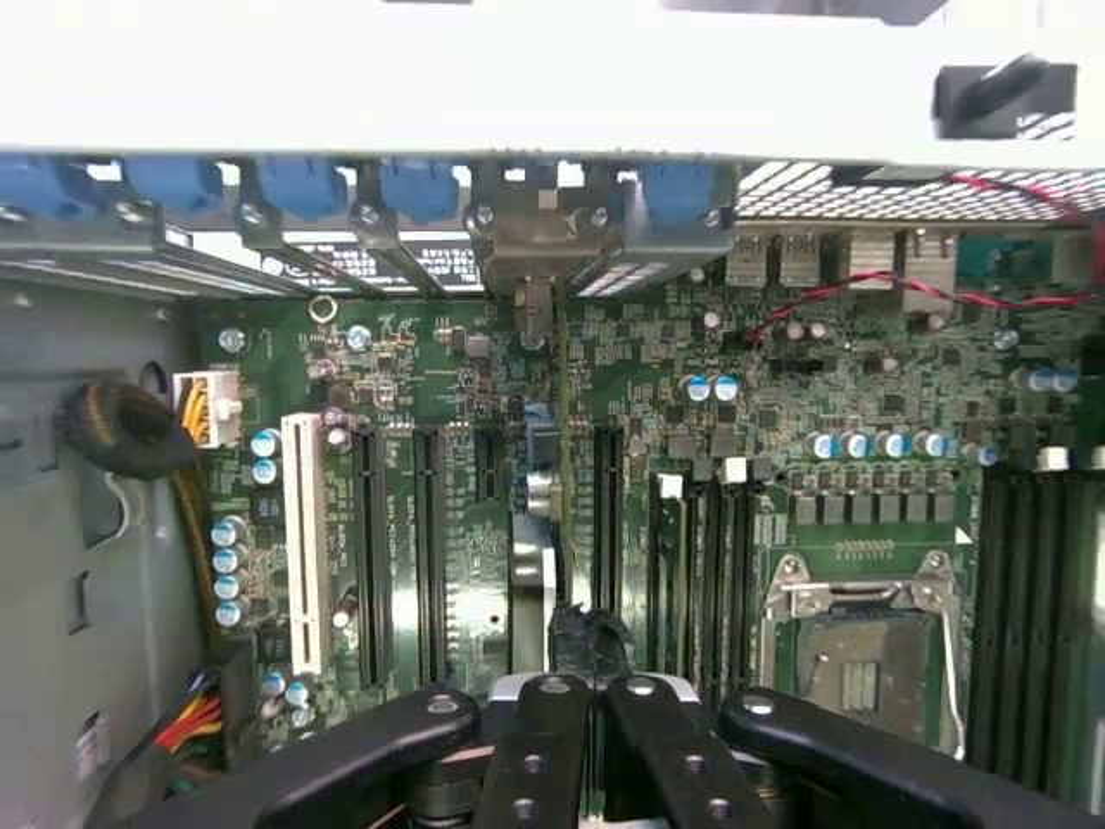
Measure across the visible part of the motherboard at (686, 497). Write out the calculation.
True size ≈ 27.4 cm
Edges: (210, 491), (980, 501)
Size in pixels = √((980 − 210)² + (501 − 491)²) = 770 px
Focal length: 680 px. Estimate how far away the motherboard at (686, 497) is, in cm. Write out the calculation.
Depth = focal length × true size ÷ size in pixels = 680 × 27.4 ÷ 770 = 24.2 cm
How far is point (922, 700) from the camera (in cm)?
25.3
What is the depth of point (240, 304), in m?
0.22
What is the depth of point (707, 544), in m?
0.24
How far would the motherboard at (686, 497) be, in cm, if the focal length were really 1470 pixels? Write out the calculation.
Depth = focal length × true size ÷ size in pixels = 1470 × 27.4 ÷ 770 = 52.3 cm
